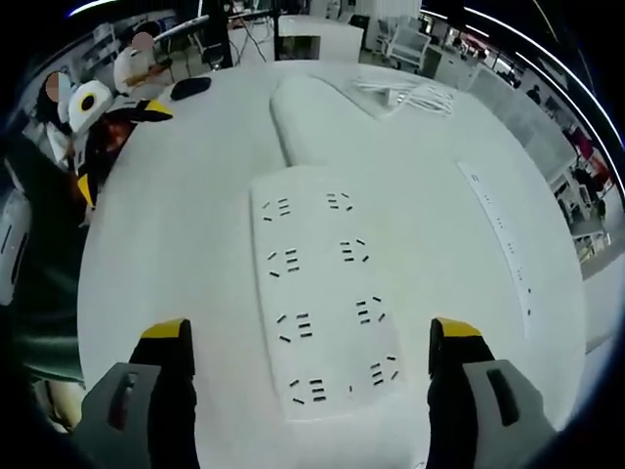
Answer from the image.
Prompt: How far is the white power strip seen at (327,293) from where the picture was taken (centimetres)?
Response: 13.2

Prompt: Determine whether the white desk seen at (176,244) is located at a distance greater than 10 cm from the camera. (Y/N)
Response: Y

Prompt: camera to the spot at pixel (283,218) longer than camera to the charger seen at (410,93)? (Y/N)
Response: N

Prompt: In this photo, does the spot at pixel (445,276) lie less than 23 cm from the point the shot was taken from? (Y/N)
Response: Y

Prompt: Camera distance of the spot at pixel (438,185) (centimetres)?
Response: 22.5

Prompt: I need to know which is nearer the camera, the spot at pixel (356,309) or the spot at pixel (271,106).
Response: spot at pixel (356,309)

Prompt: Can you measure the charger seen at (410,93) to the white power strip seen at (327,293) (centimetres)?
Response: 37.9

